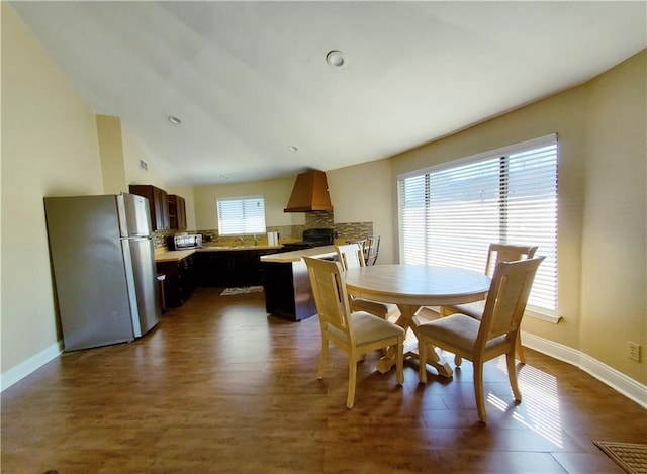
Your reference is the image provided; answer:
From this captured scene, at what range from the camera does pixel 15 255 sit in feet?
7.16

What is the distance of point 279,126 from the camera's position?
3.48m

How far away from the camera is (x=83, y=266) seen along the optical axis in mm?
2594

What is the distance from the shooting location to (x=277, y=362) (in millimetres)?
2238

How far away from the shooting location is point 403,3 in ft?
5.49

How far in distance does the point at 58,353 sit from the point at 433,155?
15.6ft

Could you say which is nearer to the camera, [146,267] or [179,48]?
[179,48]

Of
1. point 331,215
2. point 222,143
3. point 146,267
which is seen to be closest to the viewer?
point 146,267

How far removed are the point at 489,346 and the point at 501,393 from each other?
1.60 ft

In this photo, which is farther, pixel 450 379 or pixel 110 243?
pixel 110 243

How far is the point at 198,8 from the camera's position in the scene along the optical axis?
1947 millimetres

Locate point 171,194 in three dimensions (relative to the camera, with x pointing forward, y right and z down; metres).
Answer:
(5.02, -3.04, -0.85)

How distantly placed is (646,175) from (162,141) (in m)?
5.38

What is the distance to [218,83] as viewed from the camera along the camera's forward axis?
2793 mm

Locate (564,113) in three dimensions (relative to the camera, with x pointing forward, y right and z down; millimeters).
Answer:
(2041, 1959, -1002)

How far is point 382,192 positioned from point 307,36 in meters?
2.55

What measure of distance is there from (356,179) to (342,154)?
58 centimetres

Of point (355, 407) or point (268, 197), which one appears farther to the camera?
point (268, 197)

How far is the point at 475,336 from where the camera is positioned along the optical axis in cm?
162

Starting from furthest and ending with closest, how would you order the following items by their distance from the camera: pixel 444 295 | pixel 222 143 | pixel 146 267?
pixel 222 143 > pixel 146 267 > pixel 444 295

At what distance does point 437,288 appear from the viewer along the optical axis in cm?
169

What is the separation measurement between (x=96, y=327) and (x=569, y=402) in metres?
4.13

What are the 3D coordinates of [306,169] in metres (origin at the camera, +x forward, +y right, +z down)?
(4.99, -0.33, -1.35)
